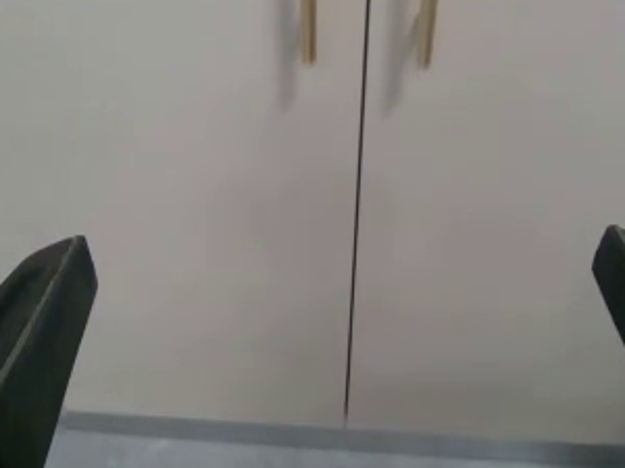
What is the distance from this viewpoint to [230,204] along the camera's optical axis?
2.055 feet

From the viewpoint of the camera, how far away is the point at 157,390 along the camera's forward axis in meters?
0.80

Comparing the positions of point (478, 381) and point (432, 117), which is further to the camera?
point (478, 381)

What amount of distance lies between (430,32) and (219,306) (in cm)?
35.6

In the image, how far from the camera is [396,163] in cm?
58.5

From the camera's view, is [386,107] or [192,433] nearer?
[386,107]

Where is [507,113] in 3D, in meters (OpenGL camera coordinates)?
(0.153, 0.095, -0.549)

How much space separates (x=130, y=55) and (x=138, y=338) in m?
0.33

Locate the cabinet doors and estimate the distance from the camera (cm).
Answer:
(363, 111), 56.1 cm

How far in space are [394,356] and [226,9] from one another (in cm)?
40.4

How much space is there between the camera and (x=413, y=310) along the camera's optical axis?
0.69 meters

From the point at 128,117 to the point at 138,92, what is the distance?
2.7 centimetres

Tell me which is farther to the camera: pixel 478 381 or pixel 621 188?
pixel 478 381

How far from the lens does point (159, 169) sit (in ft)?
2.00

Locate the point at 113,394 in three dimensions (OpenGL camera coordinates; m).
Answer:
(-0.245, -0.197, -0.813)

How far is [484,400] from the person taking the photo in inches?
30.24

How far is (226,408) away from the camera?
0.81 meters

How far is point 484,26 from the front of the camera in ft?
1.67
